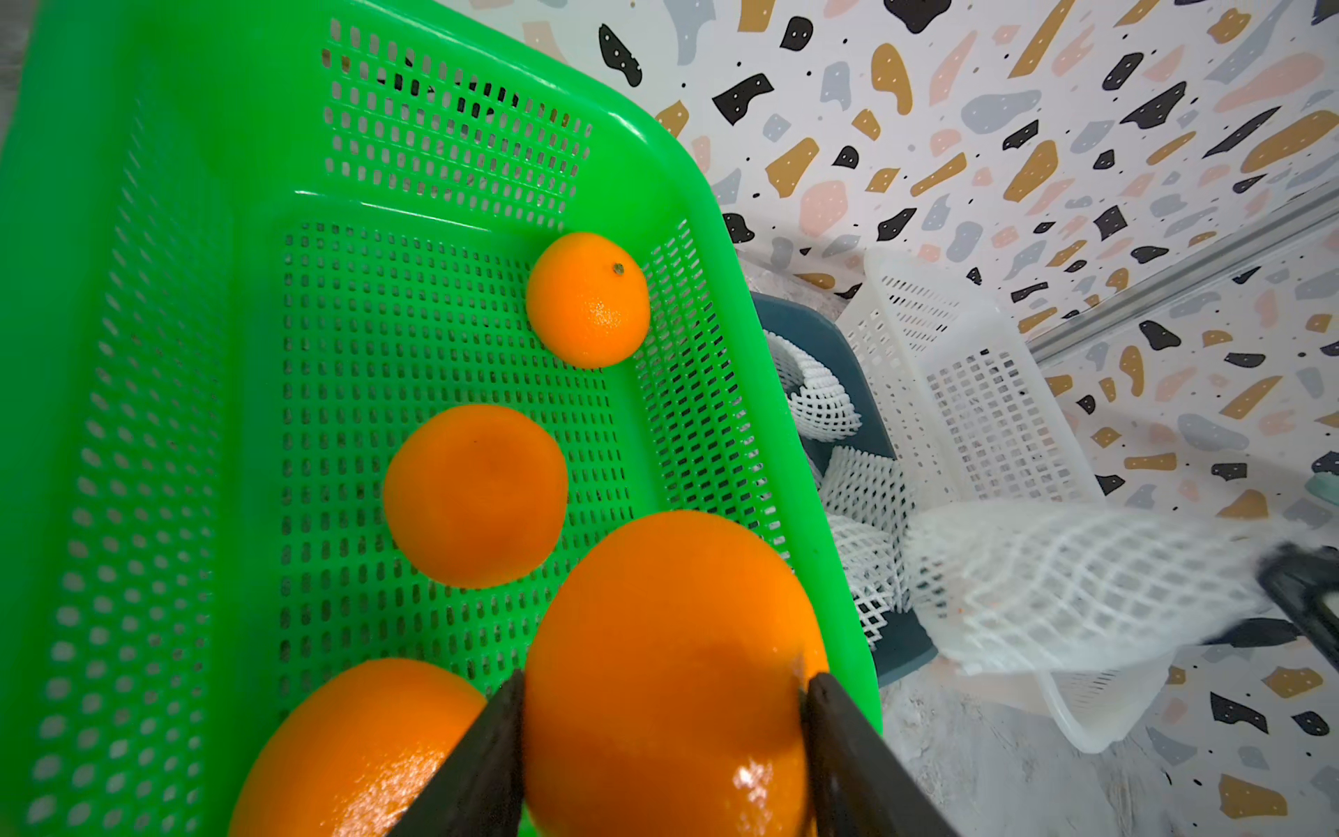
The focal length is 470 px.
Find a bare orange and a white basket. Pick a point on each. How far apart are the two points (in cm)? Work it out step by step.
Bare orange: at (676, 652), depth ≈ 8.0 cm
White basket: at (978, 428), depth ≈ 48.9 cm
Offset across the image ≈ 33.1 cm
Depth offset = 48.9 − 8.0 = 40.9 cm
Distance = √(offset across the image² + depth offset²) = √(33.1² + 40.9²) = 52.6 cm
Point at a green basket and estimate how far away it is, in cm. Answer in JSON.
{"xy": [290, 184], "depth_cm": 23.2}
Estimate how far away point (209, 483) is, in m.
0.172
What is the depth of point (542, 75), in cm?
24.0
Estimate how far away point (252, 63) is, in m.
0.191
